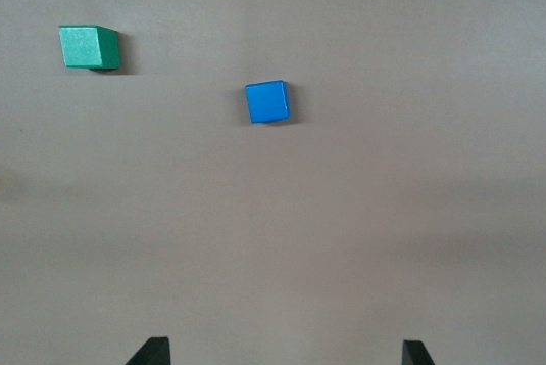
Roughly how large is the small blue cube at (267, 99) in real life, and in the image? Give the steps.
Actual size: about 5.1 cm
Edges: (265, 81), (270, 121)
Size in the image = sqrt((270 - 265)^2 + (121 - 81)^2) = 40 px
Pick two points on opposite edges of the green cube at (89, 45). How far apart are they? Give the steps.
Actual size: about 5.1 cm
Edges: (89, 25), (89, 67)
Size in the image = 67 - 25 = 42 px
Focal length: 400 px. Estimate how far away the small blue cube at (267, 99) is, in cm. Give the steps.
Depth = focal length * actual size / size in the image = 400 * 5.1 / 40 = 51.0 cm
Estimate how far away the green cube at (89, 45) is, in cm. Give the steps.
Depth = focal length * actual size / size in the image = 400 * 5.1 / 42 = 48.6 cm
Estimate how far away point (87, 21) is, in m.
0.53
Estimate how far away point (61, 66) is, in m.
0.55
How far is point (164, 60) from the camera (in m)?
0.55
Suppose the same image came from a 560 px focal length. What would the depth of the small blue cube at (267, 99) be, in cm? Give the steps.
Depth = focal length * actual size / size in the image = 560 * 5.1 / 40 = 71.4 cm
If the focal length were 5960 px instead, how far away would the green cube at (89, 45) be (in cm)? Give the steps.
Depth = focal length * actual size / size in the image = 5960 * 5.1 / 42 = 723.7 cm
